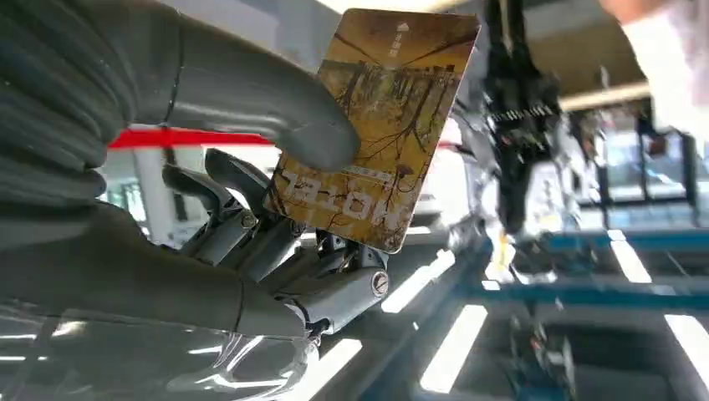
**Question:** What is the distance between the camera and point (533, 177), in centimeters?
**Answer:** The camera sees point (533, 177) at a depth of 182.6 centimeters.

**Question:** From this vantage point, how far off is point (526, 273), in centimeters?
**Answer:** The distance between the lens and point (526, 273) is 195.7 centimeters.

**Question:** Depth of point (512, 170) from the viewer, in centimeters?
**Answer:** Point (512, 170) lies at roughly 187.8 centimeters from the camera.

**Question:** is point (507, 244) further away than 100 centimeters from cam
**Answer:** Yes

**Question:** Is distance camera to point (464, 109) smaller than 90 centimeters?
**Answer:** No

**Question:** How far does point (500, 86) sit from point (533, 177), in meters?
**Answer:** Point (533, 177) and point (500, 86) sit about 0.498 meters from each other.

